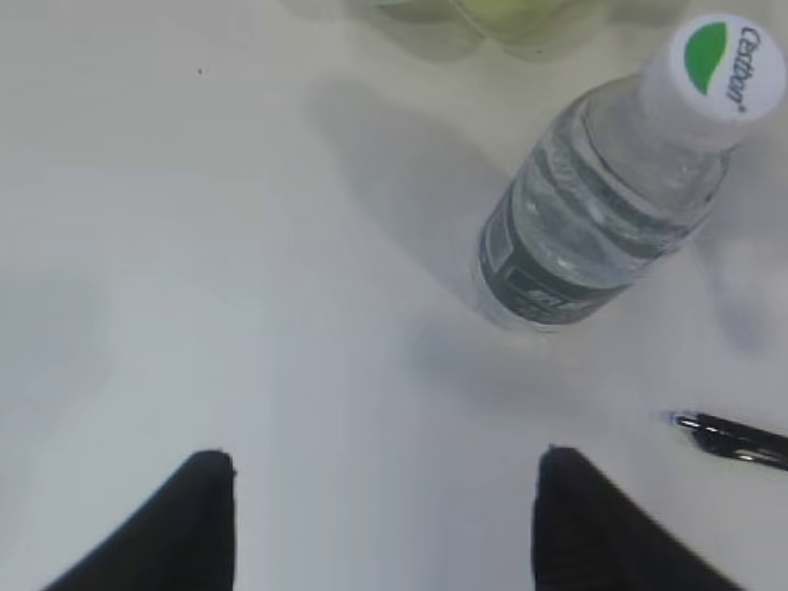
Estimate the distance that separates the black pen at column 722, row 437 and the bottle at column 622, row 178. 167 millimeters
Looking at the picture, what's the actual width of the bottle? 54 millimeters
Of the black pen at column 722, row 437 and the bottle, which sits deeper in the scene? The black pen
